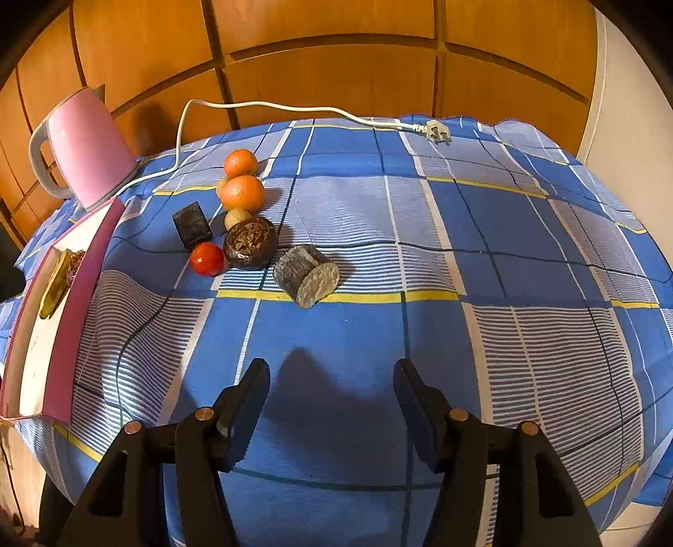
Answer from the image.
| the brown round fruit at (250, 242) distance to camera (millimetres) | 172 |
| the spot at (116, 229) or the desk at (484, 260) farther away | spot at (116, 229) |
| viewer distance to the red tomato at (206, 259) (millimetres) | 169 |
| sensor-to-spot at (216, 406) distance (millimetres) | 78 |
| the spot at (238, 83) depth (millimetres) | 335 |
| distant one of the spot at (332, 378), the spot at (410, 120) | spot at (410, 120) |
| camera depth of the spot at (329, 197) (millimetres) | 229 |
